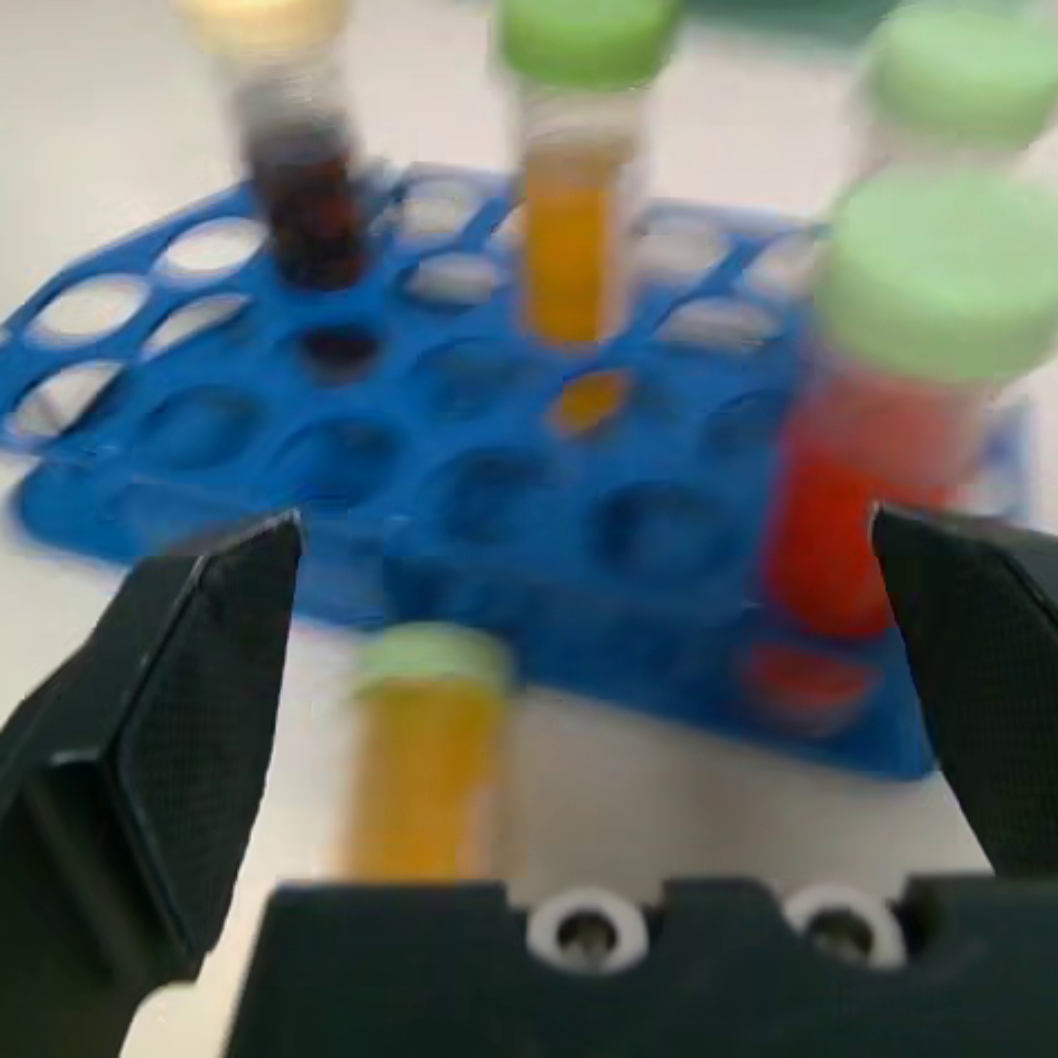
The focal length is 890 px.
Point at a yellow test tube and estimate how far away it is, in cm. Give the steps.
Position in the image: (424, 823)
Edges: (360, 749), (503, 759)
Apparent size = √((503 − 360)² + (759 − 749)²) = 143 px
Real size ≈ 2.7 cm
Depth = focal length × real size / apparent size = 890 × 2.7 / 143 = 16.8 cm
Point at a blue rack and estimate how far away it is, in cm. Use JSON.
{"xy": [384, 406], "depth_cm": 21.5}
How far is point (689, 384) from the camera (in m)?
0.22
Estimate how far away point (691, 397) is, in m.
0.22
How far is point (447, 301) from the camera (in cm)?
24.7
